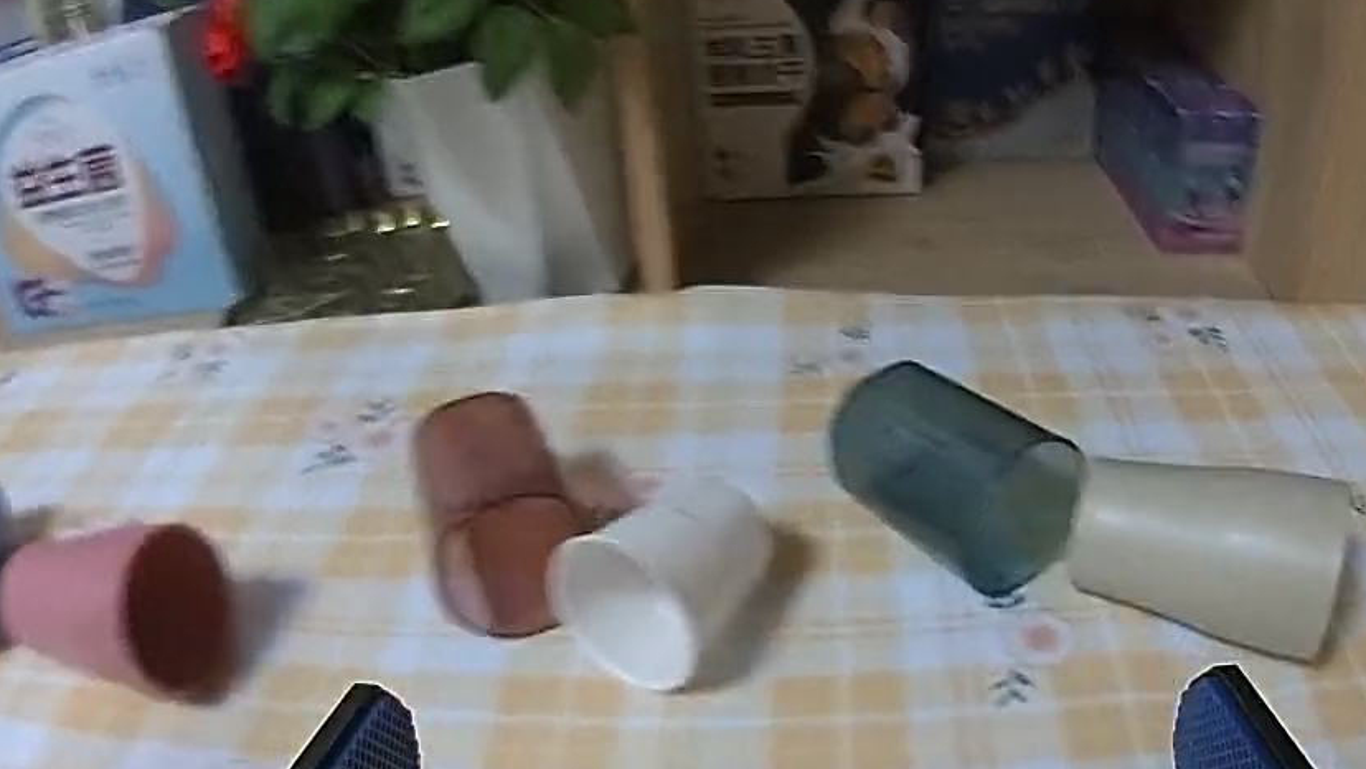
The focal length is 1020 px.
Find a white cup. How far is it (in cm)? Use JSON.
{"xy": [680, 608], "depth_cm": 34.2}
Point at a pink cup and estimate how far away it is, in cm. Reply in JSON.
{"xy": [139, 608], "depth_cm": 34.3}
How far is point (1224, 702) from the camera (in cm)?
10.0
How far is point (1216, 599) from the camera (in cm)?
35.1
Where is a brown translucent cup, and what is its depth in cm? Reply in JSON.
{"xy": [495, 502], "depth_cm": 36.3}
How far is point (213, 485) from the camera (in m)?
0.48
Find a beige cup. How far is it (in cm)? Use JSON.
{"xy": [1238, 555], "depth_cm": 34.3}
